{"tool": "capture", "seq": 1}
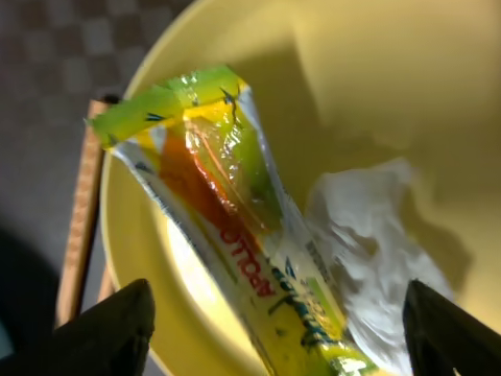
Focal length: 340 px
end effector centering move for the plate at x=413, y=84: right: 47 mm / up: 55 mm
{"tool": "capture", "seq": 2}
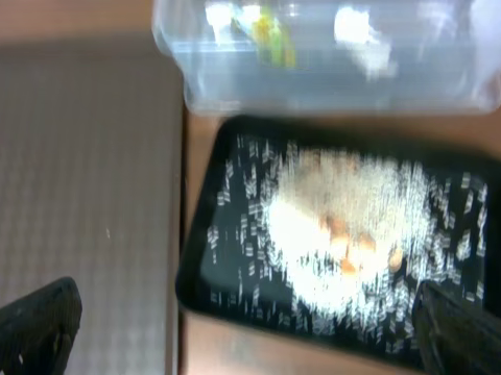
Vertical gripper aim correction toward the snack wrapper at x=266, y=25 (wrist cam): up
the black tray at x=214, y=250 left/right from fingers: left: 27 mm
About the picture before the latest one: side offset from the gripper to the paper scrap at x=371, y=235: right: 32 mm
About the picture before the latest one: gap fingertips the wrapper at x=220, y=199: 40 mm
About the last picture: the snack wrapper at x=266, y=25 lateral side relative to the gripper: right
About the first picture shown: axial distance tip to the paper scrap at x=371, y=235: 23 mm
